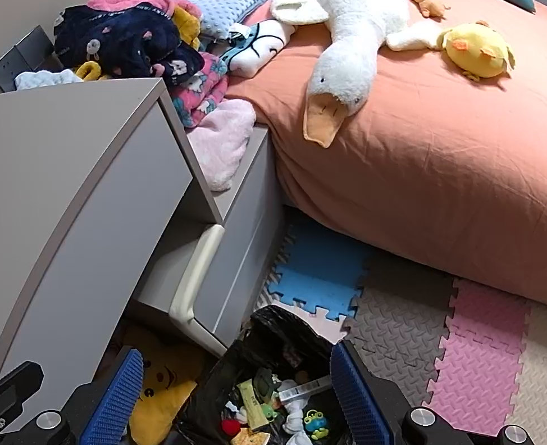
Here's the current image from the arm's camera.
[INFO] the spot at (188, 98) distance from lens: 66 cm
[INFO] the spot at (310, 70) distance from viewpoint: 78 cm
[INFO] the spot at (382, 109) z-depth: 70 cm
[INFO] true distance the spot at (310, 70) to the spot at (382, 109): 20 cm
